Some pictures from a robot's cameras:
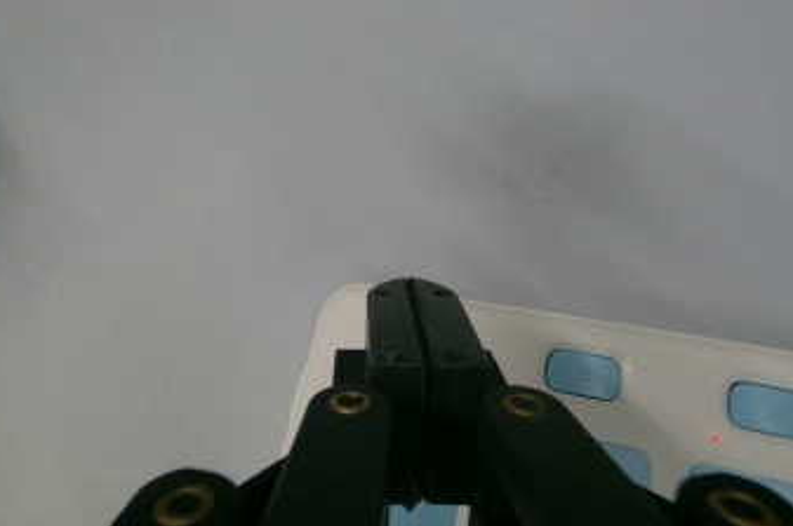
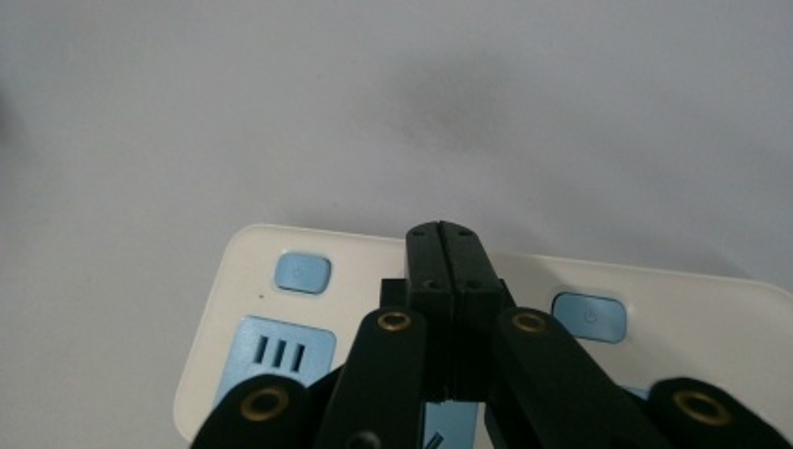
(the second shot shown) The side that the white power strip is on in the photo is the right.
